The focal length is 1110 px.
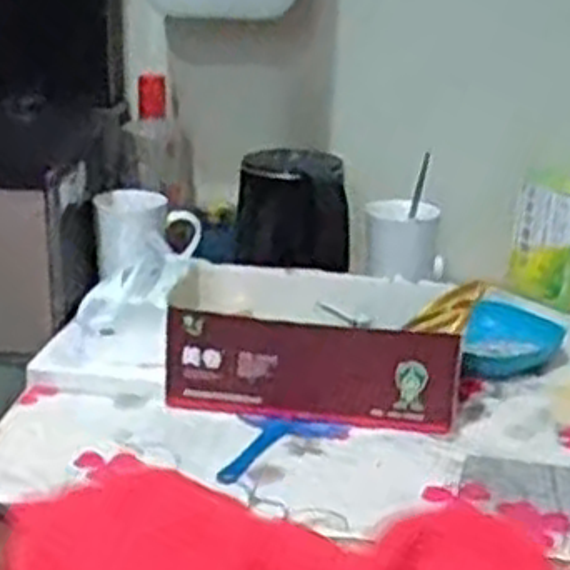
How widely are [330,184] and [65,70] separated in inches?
12.91

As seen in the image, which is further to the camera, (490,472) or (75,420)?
(75,420)

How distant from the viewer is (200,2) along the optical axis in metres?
1.145

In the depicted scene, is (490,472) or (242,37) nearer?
(490,472)

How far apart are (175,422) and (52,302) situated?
204 millimetres

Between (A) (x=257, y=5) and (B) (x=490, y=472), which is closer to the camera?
(B) (x=490, y=472)

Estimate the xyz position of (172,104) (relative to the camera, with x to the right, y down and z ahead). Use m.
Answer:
(-0.123, -0.197, 1.222)

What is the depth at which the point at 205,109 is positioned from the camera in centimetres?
121.3

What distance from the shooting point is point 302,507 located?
2.721 feet

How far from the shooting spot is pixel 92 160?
4.129 feet

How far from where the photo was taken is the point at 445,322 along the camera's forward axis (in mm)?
948

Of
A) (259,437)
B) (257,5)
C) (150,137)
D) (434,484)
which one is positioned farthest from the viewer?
(150,137)

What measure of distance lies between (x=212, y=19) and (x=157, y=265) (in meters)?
0.271

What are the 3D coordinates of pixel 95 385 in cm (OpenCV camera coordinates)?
(-16.9, 9.1, 99.5)

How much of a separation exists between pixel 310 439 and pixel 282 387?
5.0 cm

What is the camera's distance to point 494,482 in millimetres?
851

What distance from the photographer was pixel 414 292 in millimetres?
1019

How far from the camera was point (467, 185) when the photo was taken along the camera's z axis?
1.582 meters

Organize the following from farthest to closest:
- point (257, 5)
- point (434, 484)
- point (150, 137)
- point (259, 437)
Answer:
1. point (150, 137)
2. point (257, 5)
3. point (259, 437)
4. point (434, 484)

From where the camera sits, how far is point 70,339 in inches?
39.08

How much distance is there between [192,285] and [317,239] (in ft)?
0.468

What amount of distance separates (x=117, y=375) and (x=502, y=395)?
0.349m

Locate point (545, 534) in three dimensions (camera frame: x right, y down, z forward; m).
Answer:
(0.189, 0.180, 0.790)
